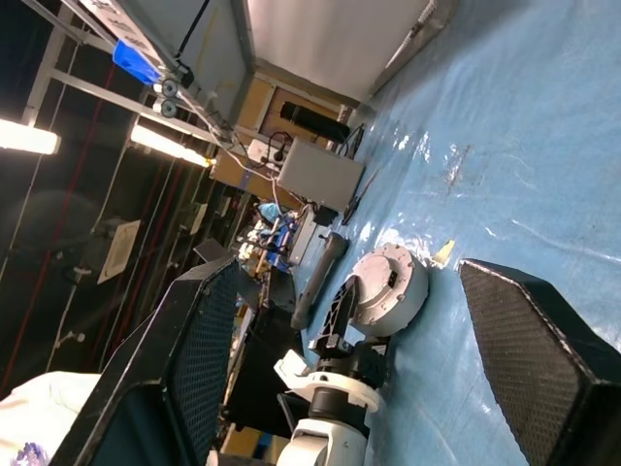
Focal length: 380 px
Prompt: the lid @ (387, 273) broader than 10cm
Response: no

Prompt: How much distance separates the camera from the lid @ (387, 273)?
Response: Somewhere near 335mm.

